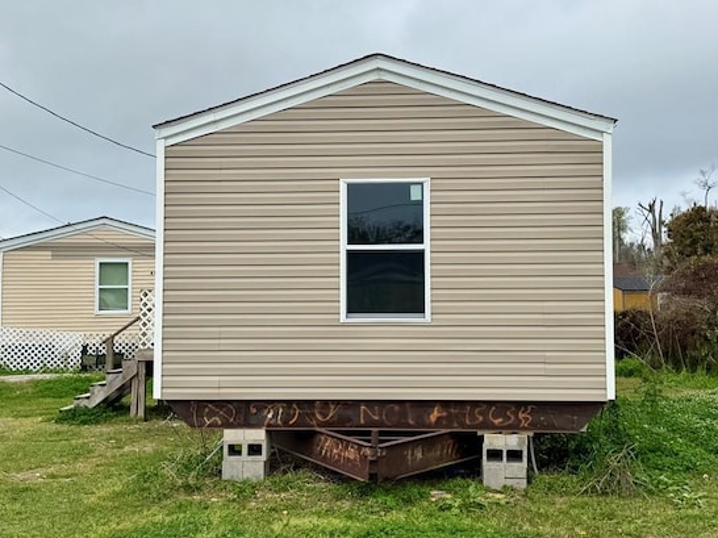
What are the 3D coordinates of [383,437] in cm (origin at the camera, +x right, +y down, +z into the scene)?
(22, 154, 647)

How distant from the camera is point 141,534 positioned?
4.99 m

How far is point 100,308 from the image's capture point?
16686 mm

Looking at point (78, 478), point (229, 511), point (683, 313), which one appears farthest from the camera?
point (683, 313)

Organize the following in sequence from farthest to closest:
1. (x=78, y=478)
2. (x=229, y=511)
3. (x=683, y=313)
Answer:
(x=683, y=313), (x=78, y=478), (x=229, y=511)

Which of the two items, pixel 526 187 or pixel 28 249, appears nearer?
pixel 526 187

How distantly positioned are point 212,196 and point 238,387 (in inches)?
69.6

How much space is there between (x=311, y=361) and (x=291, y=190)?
157cm

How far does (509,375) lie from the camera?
6242mm

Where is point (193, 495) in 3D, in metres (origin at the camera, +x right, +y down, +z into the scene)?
(-1.42, 1.95, 6.17)

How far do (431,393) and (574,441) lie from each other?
1.85 metres

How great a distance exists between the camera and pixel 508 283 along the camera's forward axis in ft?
20.7

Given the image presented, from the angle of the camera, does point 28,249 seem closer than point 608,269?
No

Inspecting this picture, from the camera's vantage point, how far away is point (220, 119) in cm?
657

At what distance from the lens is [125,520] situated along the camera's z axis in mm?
5402

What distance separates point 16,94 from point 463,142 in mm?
11484

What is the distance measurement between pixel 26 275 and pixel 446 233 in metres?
13.5

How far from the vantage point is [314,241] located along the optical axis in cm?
648

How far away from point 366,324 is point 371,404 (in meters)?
0.73

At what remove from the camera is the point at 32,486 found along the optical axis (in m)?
6.59

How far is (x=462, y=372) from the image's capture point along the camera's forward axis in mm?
6278

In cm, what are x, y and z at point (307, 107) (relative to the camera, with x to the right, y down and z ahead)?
(-48, -150, 656)
